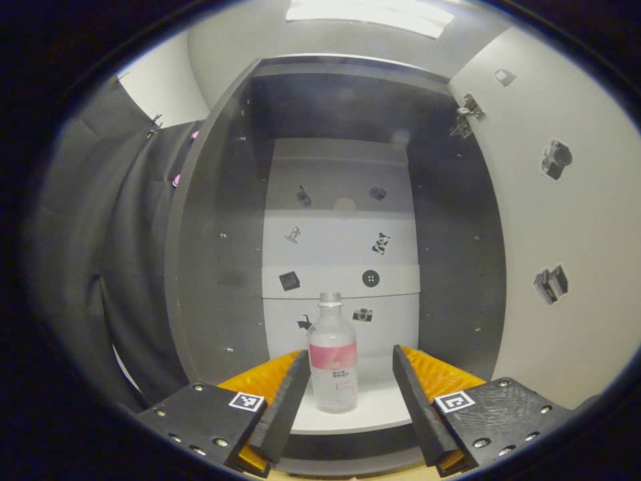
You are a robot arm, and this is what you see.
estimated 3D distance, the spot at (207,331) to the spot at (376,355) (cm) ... 38.8
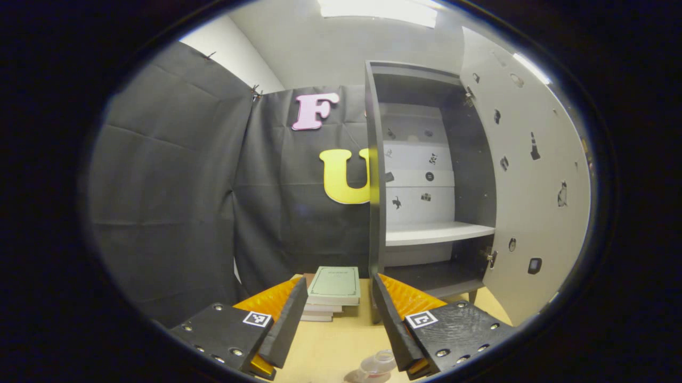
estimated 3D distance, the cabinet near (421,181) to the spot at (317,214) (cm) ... 53.9
